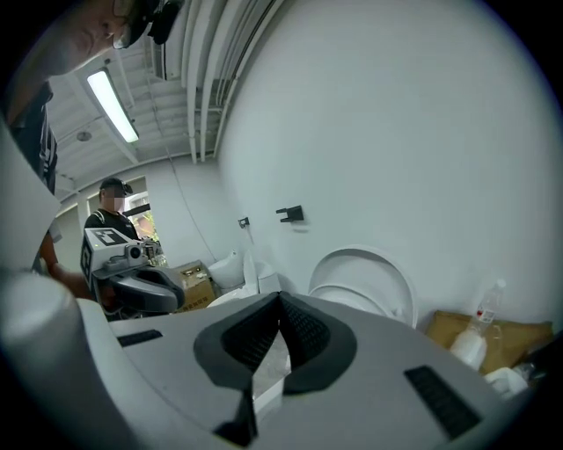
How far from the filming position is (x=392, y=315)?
25.2cm

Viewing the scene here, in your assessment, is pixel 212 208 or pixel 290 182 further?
pixel 212 208

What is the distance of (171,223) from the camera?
2.13m

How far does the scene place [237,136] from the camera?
4.491 feet

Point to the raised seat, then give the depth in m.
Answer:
(366,284), 0.324 m

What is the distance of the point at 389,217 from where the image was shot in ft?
1.35

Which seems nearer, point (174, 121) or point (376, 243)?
point (376, 243)

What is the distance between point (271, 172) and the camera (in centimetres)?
99.7

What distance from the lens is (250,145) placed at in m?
1.16

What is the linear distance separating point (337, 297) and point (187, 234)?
277.4 cm

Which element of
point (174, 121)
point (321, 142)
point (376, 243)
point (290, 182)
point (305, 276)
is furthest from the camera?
point (174, 121)

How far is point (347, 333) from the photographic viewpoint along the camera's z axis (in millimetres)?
46

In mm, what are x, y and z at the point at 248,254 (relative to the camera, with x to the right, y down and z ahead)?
(-284, 240, 1132)

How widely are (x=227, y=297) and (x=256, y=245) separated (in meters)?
0.79

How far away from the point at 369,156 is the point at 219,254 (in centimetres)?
278.1

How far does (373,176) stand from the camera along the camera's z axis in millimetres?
421

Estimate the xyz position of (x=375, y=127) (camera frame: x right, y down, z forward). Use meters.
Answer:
(0.337, -0.355, 0.350)

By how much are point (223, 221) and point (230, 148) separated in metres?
1.44
